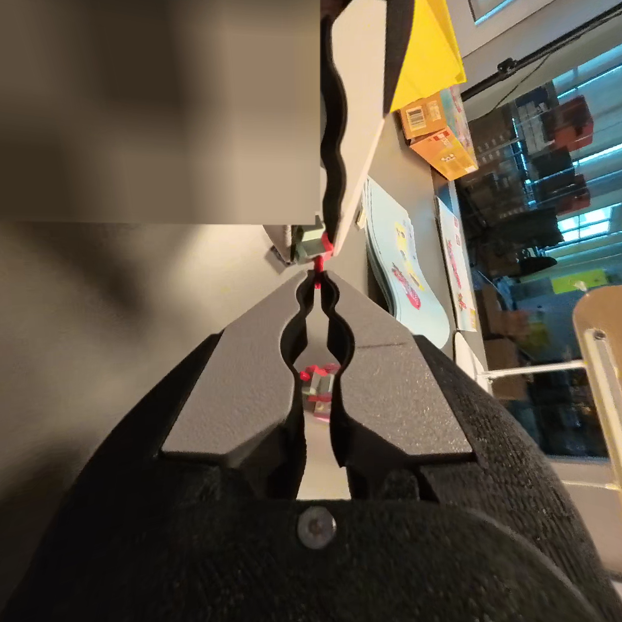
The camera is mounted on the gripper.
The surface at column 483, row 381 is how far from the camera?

523 millimeters

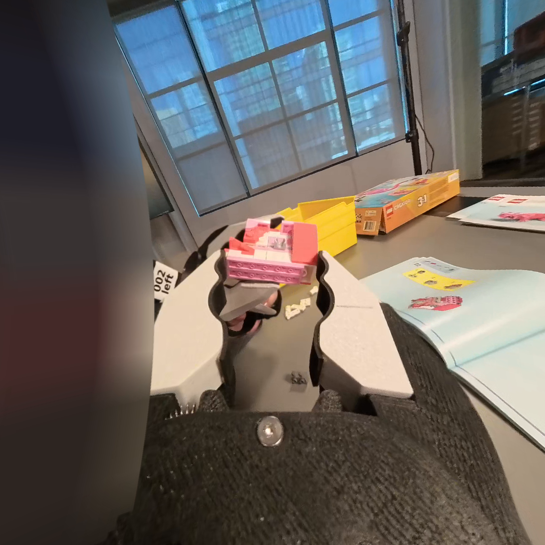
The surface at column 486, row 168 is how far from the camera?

3100 millimeters

